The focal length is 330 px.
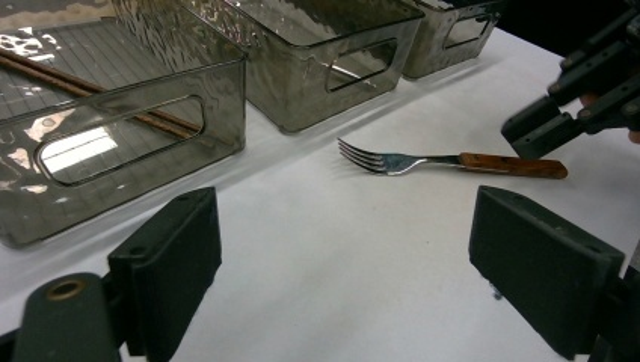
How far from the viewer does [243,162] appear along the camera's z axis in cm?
24.3

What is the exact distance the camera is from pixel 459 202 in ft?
0.815

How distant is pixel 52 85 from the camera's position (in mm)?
266

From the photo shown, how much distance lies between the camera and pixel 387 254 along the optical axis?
0.682 feet

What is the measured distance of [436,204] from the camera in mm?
243

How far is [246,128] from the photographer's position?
268 mm

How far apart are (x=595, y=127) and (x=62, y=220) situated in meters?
0.333

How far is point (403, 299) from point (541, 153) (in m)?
0.158

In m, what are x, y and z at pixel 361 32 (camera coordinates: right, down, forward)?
(0.031, -0.111, 0.243)

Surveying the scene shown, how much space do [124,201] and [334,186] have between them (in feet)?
0.448

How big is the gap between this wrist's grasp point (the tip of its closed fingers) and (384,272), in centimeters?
10.2

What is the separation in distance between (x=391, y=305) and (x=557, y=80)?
0.708ft

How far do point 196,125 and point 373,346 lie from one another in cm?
19.9

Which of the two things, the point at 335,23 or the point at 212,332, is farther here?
the point at 335,23

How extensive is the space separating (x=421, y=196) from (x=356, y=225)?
0.201 ft

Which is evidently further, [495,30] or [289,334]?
[495,30]

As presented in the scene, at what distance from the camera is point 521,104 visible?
37.1 cm

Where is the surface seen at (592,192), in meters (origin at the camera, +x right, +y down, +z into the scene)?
(0.237, 0.010, 0.282)

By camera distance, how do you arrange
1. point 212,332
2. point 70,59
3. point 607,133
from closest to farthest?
1. point 212,332
2. point 70,59
3. point 607,133

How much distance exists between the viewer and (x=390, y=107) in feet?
1.060

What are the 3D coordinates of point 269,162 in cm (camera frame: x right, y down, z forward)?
(-3.8, -1.4, 24.7)

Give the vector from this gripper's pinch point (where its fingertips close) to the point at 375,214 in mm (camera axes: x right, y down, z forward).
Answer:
(29, 16, 114)

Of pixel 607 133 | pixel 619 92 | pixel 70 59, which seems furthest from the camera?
pixel 607 133

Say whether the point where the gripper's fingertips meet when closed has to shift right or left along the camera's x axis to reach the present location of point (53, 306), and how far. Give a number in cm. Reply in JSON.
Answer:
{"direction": "left", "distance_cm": 5.5}

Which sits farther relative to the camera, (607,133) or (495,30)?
(495,30)

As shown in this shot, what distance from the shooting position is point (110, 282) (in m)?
0.064

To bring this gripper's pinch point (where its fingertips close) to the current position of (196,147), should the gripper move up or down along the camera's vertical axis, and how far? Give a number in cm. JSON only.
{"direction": "up", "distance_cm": 3.0}
